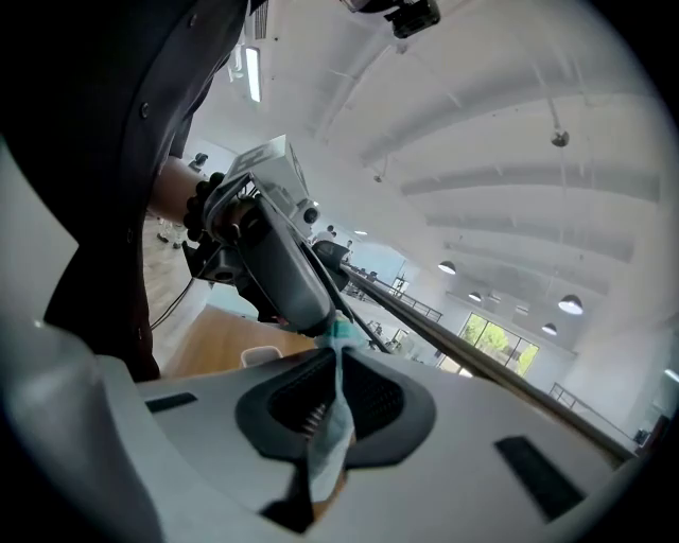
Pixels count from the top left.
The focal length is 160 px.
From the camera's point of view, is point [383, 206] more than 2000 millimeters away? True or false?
True.
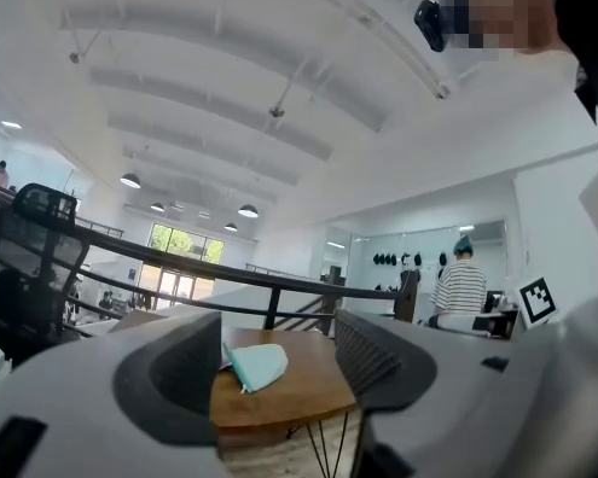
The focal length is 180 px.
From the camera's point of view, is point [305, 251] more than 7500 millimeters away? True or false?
False.
